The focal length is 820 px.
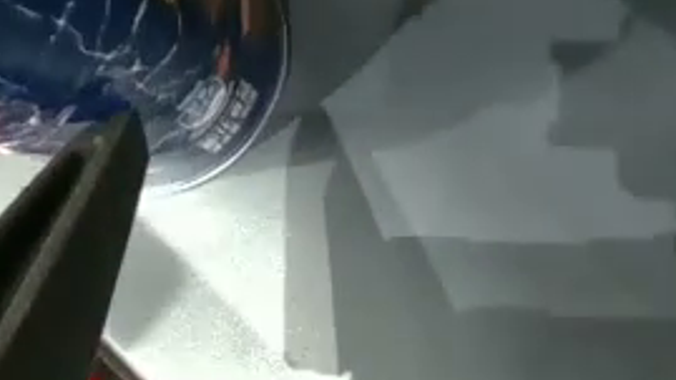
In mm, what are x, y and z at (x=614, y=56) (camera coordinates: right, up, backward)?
(71, 34, -207)

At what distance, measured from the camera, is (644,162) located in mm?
202

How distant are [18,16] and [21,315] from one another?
0.042m

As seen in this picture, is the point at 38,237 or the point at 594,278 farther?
the point at 594,278

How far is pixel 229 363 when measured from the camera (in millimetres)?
208

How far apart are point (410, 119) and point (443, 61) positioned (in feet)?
0.058

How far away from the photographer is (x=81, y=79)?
130 millimetres

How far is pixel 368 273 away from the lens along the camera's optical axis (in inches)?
8.14

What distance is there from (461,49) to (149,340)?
0.354ft

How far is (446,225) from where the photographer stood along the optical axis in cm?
20.6

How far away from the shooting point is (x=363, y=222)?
0.209 meters

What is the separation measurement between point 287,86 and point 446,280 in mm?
65

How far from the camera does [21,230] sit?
10.0 centimetres

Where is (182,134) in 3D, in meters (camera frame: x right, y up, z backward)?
(-0.032, 0.012, -0.175)

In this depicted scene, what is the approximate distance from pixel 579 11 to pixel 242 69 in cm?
9.0

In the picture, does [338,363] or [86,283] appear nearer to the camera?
[86,283]

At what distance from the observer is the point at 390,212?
0.208 m

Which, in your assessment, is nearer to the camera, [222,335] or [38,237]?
[38,237]

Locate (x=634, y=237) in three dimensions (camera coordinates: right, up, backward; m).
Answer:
(0.074, -0.012, -0.200)

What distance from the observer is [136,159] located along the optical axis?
0.128 m

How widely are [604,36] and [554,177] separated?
4.0 centimetres
